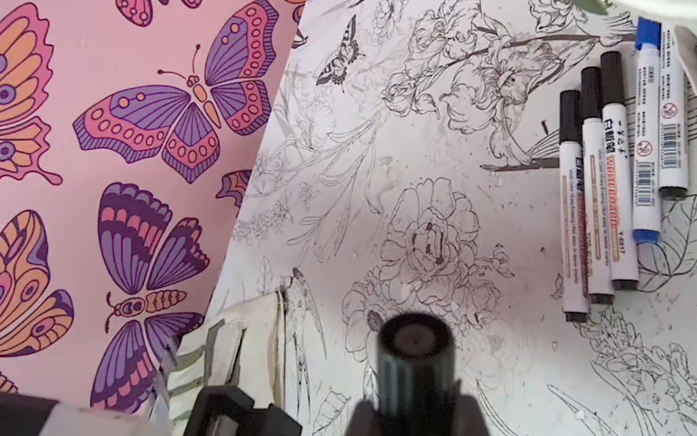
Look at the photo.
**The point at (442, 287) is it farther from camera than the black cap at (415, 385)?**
yes

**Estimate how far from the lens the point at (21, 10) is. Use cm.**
60.3 cm from the camera.

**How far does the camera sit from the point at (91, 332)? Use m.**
Depth: 0.754 m.

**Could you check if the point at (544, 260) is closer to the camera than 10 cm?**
no

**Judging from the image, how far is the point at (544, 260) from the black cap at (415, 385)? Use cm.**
Estimated: 27.5 cm.

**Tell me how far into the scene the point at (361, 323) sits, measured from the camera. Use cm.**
47.1 cm or so.

